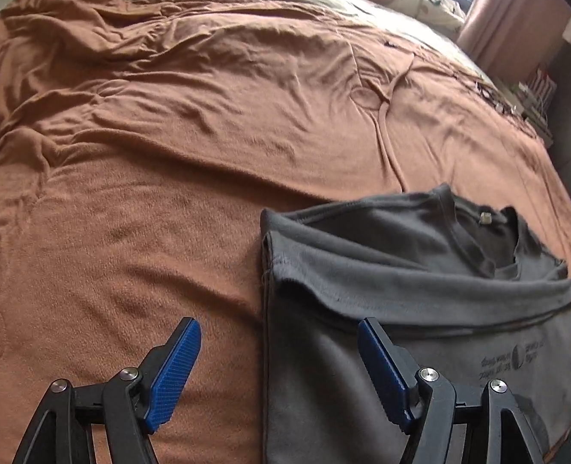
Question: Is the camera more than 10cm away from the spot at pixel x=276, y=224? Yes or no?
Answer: yes

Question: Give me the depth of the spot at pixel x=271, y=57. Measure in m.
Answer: Depth: 0.364m.

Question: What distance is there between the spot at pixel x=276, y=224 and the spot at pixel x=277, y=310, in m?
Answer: That's roughly 0.062m.

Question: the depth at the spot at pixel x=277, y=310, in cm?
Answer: The camera is 16.7cm from the spot at pixel x=277, y=310.

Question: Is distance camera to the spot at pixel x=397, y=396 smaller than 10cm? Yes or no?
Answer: yes

